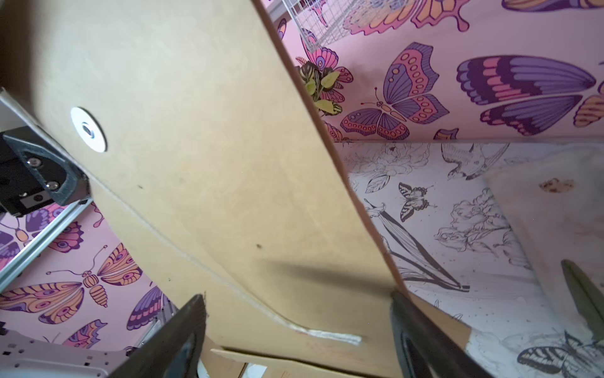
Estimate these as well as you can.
Relative to the end effector, the bag located at (x=196, y=163) falls on the left.
The picture puts the bag located at (x=196, y=163) at a depth of 105 mm.
